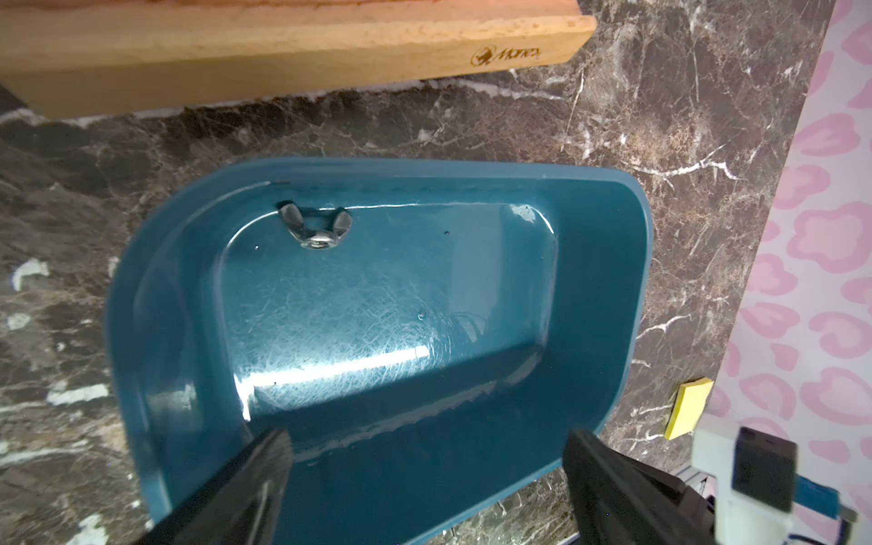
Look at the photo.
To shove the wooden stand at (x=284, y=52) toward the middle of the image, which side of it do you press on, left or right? left
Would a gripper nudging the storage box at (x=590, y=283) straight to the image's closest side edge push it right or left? right
